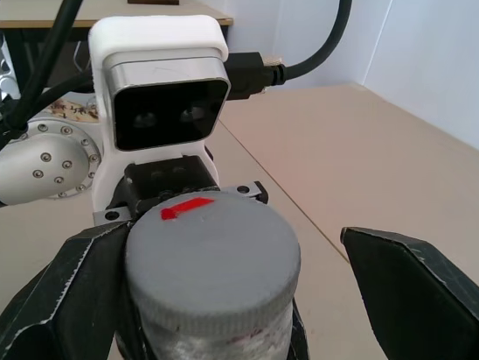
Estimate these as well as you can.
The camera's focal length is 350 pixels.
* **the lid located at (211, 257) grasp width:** 0.045 metres.
